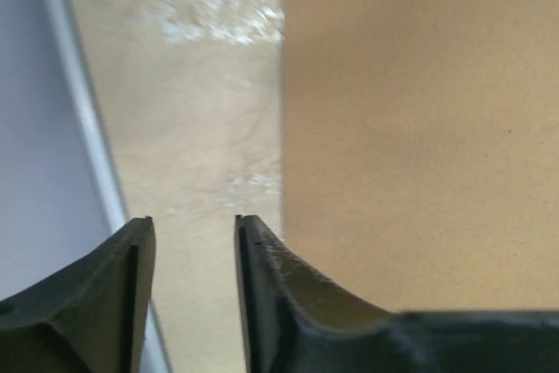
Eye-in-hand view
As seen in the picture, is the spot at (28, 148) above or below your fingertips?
Above.
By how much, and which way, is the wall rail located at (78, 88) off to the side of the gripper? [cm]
Left: 8.1 centimeters.
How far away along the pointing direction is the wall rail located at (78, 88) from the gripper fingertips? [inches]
5.2 inches.
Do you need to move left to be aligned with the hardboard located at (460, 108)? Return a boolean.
False
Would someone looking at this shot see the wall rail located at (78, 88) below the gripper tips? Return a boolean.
False.
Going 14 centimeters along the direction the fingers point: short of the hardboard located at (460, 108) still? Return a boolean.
False
